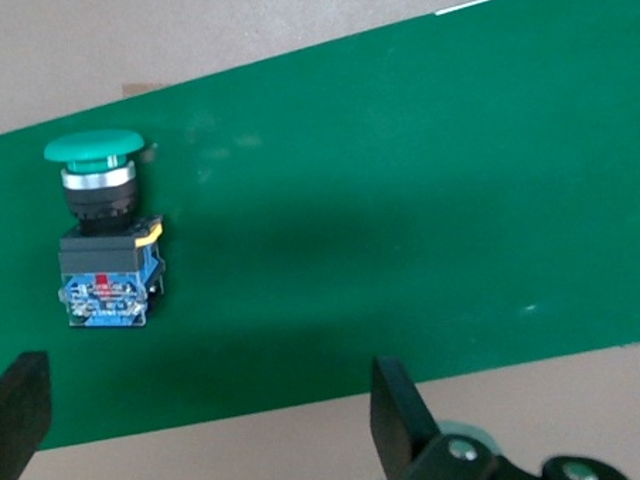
- range to the green-capped button: 8.5 in.
- approx. length of the green-capped button: 1.5 in.
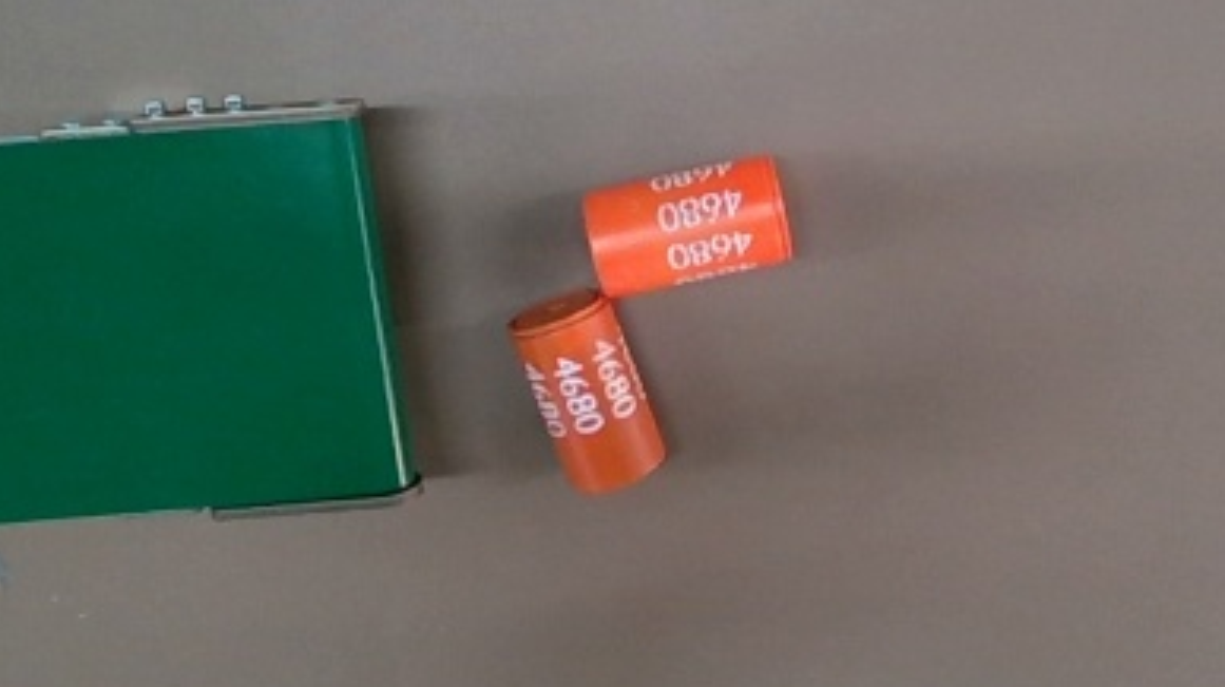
- range to the cylinder at (587, 381): 20.3 in.
- approx. length of the cylinder at (587, 381): 3.4 in.
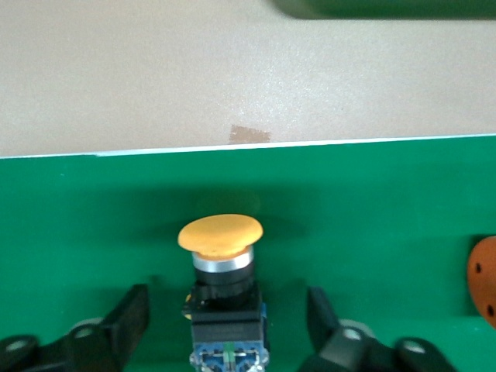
- range to the green tray at (377, 222): 6.0 in.
- approx. length of the yellow button: 1.6 in.
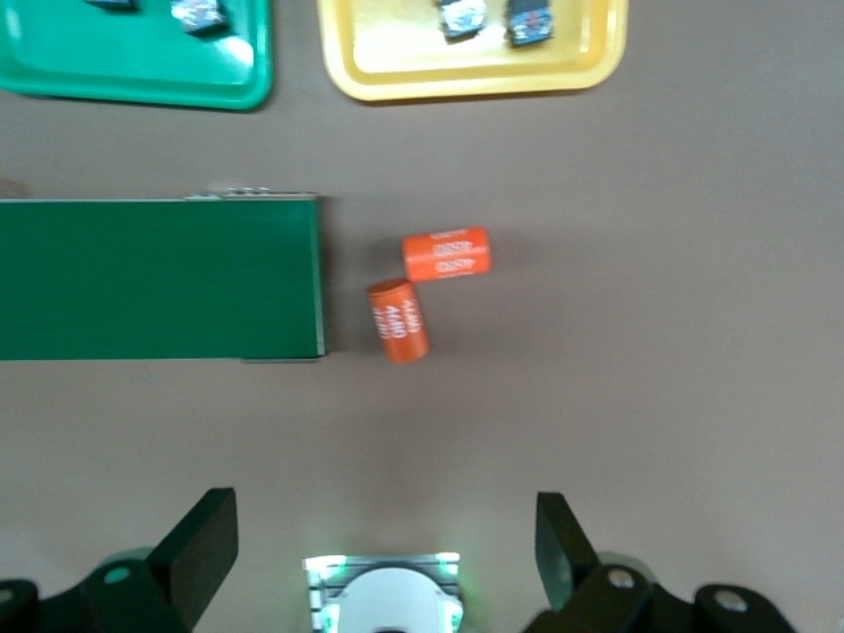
- range to the green tray at (119, 277): 18.1 in.
